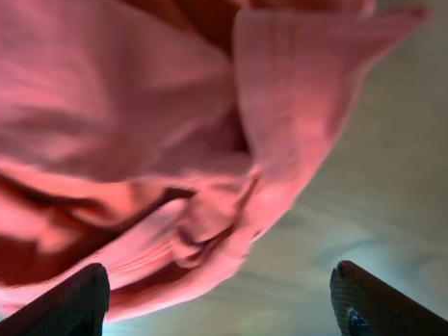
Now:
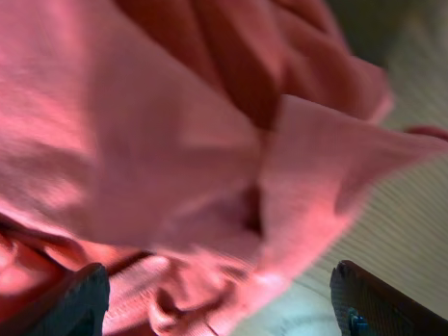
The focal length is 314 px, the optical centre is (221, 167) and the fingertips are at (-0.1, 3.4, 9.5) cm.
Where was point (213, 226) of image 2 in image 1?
[202, 153]
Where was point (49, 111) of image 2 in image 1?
[27, 76]
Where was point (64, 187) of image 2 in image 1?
[59, 142]
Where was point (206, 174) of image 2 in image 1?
[186, 107]
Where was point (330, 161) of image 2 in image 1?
[300, 64]
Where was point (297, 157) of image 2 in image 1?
[262, 67]
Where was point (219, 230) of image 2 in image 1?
[208, 155]
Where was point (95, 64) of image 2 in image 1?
[56, 25]
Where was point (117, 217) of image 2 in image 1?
[111, 160]
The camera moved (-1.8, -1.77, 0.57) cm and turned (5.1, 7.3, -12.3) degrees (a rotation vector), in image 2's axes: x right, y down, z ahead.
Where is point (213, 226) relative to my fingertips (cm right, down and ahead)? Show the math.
In image 1: (202, 153)
Lens distortion: small
With the camera's turn undone = (202, 153) rotated by (-5.1, -7.3, 12.3) degrees = (162, 173)
Disparity in y = 173 − 226 = -53 px
Pixels from centre = 173 − 167 = 6 px
Depth = (focal length × move down − pixels from centre × move ahead) ÷ disparity = (314 × (-1.77) − 6 × 0.57) ÷ (-53) = (-555.78 − 3.42) ÷ (-53) = -559.2 ÷ (-53) = 10.6 cm
Right of the camera = (x − centre x) × depth ÷ focal length = (213 − 221) × 10.6 ÷ 314 = -0.3 cm
Down from the camera = (y − centre y) × depth ÷ focal length = (226 − 167) × 10.6 ÷ 314 = 2.0 cm
Offset = (right, down, depth) − fingertips = (-0.3, 2.0, 10.6) − (-0.1, 3.4, 9.5) = (-0.2, -1.4, 1.1) cm
Between the fingers? maybe
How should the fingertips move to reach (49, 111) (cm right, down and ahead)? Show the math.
In image 1: (27, 76)
Lens distortion: small
With the camera's turn undone = (27, 76) rotated by (-5.1, -7.3, 12.3) degrees = (-3, 53)
Disparity in y = 53 − 111 = -58 px
Pixels from centre = 53 − 167 = -114 px
Depth = (focal length × move down − pixels from centre × move ahead) ÷ disparity = (314 × (-1.77) − (-114) × 0.57) ÷ (-58) = (-555.78 − (-64.98)) ÷ (-58) = -490.8 ÷ (-58) = 8.5 cm
Right of the camera = (x − centre x) × depth ÷ focal length = (49 − 221) × 8.5 ÷ 314 = -4.7 cm
Down from the camera = (y − centre y) × depth ÷ focal length = (111 − 167) × 8.5 ÷ 314 = -1.5 cm
Offset = (right, down, depth) − fingertips = (-4.7, -1.5, 8.5) − (-0.1, 3.4, 9.5) = (-4.6, -4.9, -1.0) cm
Between the fingers? no
